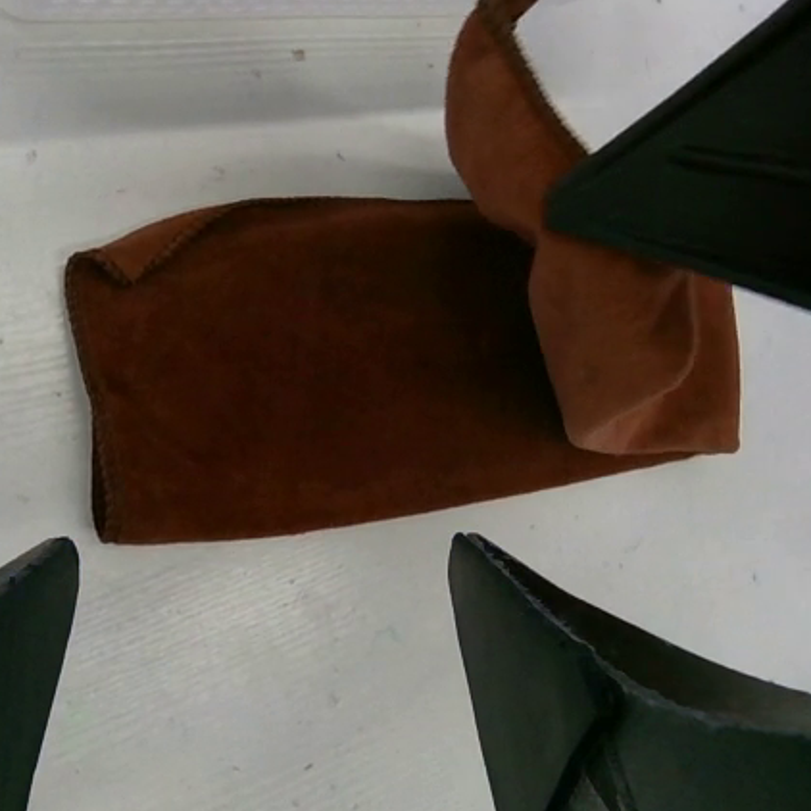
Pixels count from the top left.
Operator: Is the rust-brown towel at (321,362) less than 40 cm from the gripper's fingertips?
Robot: Yep
